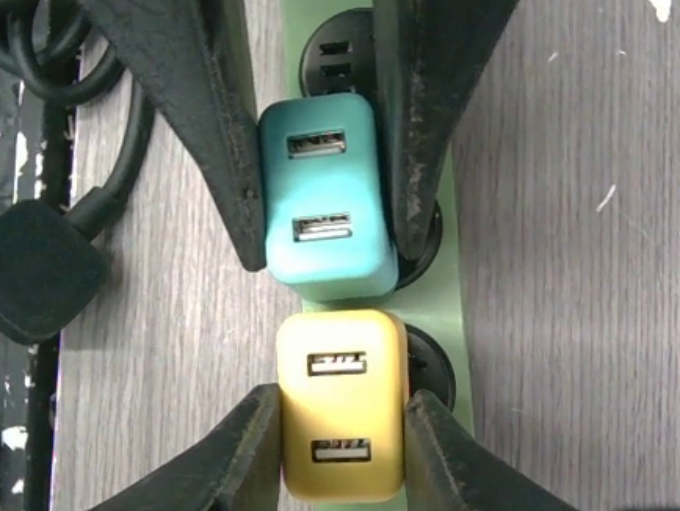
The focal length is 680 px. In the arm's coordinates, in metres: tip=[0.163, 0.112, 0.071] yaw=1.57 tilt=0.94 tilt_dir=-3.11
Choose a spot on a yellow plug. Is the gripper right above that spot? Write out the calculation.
Yellow plug: at (340, 345)
Where the gripper would land: (339, 403)
Error right in the image ~ 0.001 m
Error up in the image ~ 0.012 m
Image right, in the arm's axes = (cos(yaw), sin(yaw)) = (cos(1.57), sin(1.57)) = (0.001, 1.000)
Image up, in the arm's axes = (-sin(yaw), cos(yaw)) = (-1.000, 0.001)
Move = error right * image right + error up * image up = 0.001 * (0.001, 1.000) + 0.012 * (-1.000, 0.001) = (-0.012, 0.001) m
Goal = tip + move = (0.163, 0.112) + (-0.012, 0.001) = (0.151, 0.113) m
Distance to move = sqrt((-0.012)**2 + 0.001**2) = 0.012 m
Lined up (within 0.02 m)? 0.012 < 0.02, so yes
